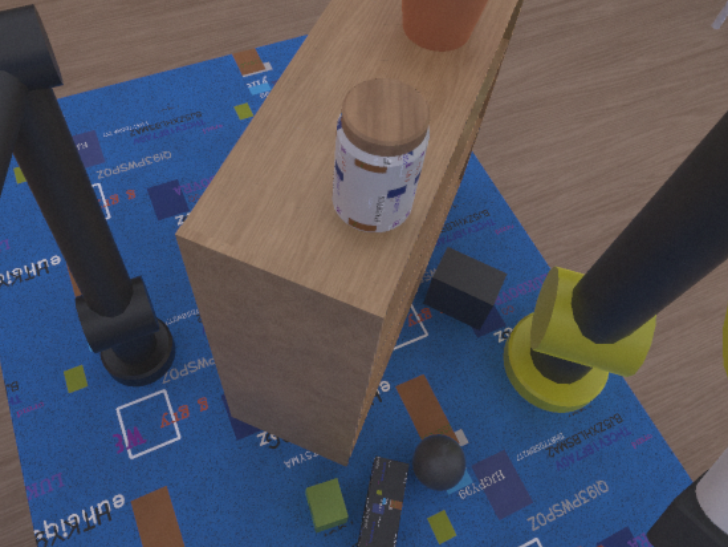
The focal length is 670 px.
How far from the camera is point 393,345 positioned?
93.8 centimetres

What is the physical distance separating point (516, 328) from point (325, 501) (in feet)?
1.136

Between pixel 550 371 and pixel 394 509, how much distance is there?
0.267 m

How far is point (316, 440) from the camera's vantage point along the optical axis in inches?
32.03

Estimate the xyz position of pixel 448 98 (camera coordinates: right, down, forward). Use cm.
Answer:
(7.3, -15.0, 56.6)

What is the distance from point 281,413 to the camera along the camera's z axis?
2.542 feet

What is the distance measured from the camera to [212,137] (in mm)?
1095

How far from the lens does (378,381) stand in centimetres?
91.3

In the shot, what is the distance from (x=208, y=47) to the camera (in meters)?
2.080

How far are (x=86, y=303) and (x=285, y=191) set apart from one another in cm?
36.8

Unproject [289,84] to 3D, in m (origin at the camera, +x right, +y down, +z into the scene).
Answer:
(-0.063, -0.160, 0.560)

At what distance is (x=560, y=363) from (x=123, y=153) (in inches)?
28.90

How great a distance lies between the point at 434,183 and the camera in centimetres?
52.2

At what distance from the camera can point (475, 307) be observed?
0.921 metres

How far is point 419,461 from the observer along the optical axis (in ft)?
2.705

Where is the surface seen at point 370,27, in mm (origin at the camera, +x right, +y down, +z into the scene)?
(6, -225, 600)
